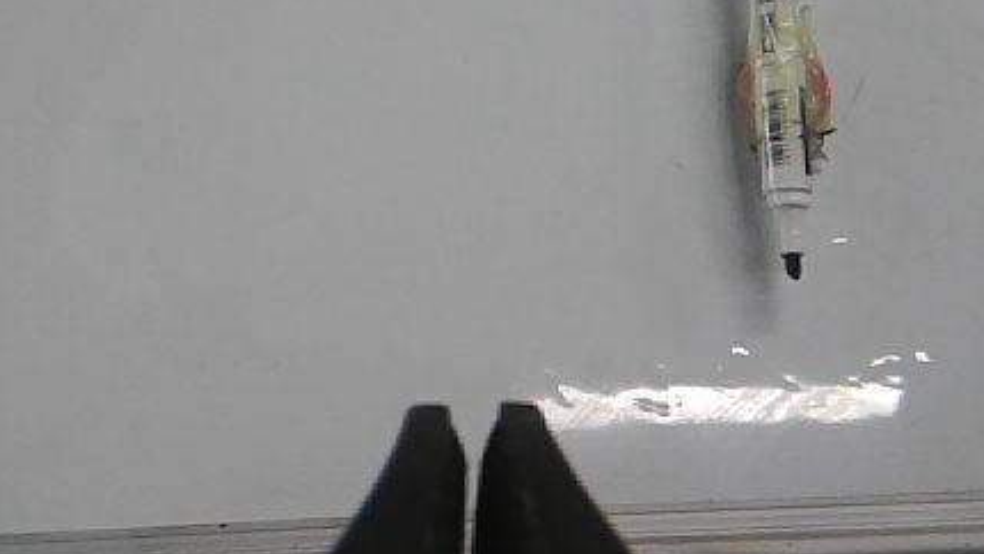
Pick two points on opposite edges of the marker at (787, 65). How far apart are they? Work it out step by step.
Real size ≈ 2.5 cm
Endpoints: (742, 74), (819, 59)
Size in pixels = √((819 − 742)² + (74 − 59)²) = 78 px
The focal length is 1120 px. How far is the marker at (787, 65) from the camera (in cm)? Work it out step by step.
Depth = focal length × real size / size in pixels = 1120 × 2.5 / 78 = 35.9 cm
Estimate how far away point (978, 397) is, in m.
0.34
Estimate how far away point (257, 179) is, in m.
0.36
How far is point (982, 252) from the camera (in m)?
0.35
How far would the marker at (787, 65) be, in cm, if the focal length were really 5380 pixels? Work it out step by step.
Depth = focal length × real size / size in pixels = 5380 × 2.5 / 78 = 172.4 cm
